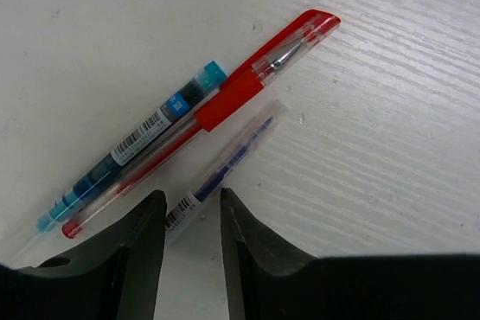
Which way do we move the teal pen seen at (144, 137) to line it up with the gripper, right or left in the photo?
Right
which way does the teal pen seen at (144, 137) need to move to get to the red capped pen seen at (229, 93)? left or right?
Right
